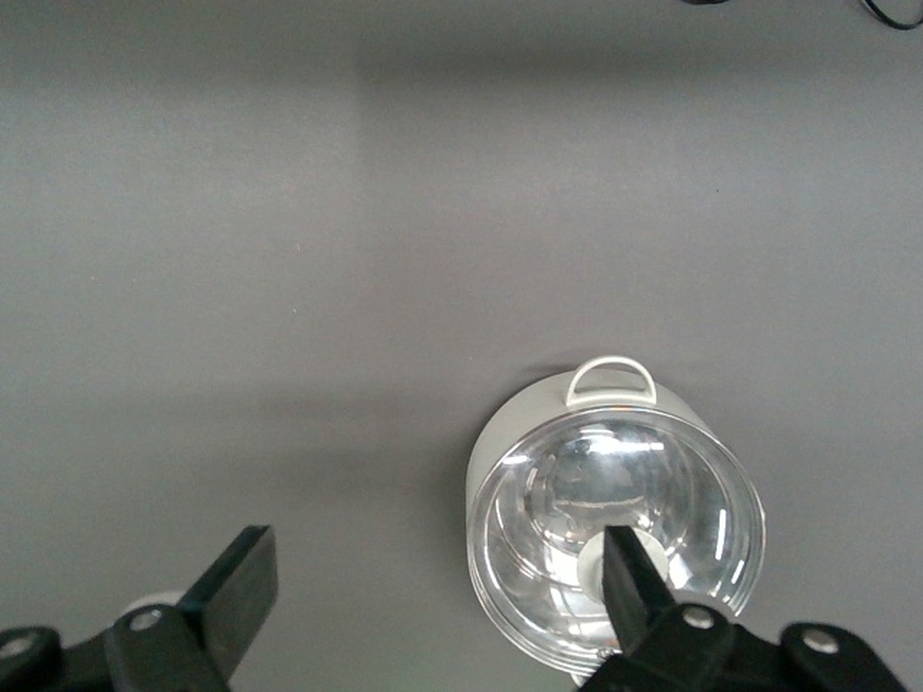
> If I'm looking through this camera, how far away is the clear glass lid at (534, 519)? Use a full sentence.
The clear glass lid at (534, 519) has a depth from the camera of 55.8 cm.
